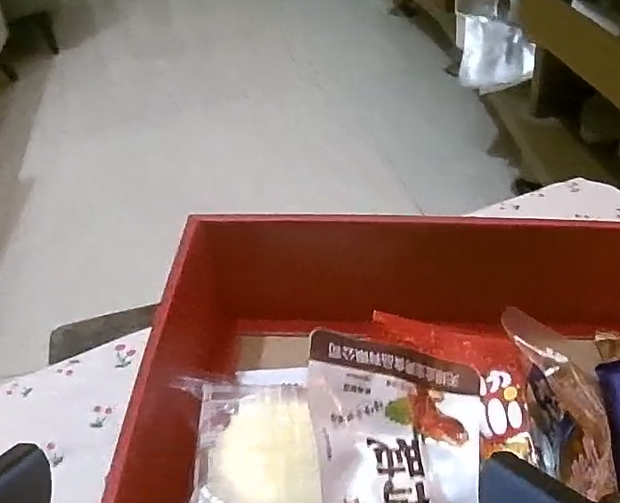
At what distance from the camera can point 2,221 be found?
0.952m

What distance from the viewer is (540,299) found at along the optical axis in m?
0.325

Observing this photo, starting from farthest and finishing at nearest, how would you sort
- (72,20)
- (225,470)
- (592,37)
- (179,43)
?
(72,20) → (179,43) → (592,37) → (225,470)

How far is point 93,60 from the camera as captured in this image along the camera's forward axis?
143.9 centimetres

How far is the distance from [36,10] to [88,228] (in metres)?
0.788

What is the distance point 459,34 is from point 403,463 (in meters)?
0.915

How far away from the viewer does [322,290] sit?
332 mm

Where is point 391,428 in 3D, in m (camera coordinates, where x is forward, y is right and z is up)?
(0.212, 0.027, -0.058)

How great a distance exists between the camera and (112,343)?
34.5 cm

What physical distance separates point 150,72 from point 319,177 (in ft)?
1.876

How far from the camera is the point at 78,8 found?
179.6 centimetres

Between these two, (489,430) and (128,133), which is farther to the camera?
(128,133)

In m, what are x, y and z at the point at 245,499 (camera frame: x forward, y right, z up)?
(0.200, -0.020, -0.079)

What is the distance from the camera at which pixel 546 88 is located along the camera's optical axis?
79.3 centimetres

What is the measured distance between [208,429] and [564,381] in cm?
13.8

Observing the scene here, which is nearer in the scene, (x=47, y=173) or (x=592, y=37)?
(x=592, y=37)

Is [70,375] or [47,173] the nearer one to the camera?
[70,375]

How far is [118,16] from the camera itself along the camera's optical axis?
1.684 meters

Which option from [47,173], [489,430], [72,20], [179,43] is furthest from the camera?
[72,20]

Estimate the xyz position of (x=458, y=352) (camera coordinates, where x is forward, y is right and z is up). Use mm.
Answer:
(269, 61, -41)

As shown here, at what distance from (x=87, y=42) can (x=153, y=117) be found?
20.87 inches

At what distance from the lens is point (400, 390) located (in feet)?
0.717
